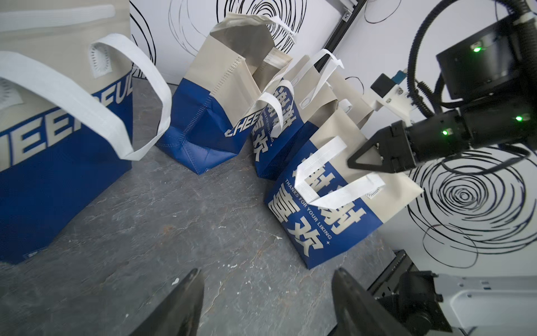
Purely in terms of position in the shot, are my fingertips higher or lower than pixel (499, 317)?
Higher.
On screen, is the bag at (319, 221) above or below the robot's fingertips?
Above.
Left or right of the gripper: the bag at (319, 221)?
right
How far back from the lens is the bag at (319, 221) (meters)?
Roughly 0.375 m.
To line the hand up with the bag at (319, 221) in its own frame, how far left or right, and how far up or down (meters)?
Right 0.107 m, then down 0.168 m.
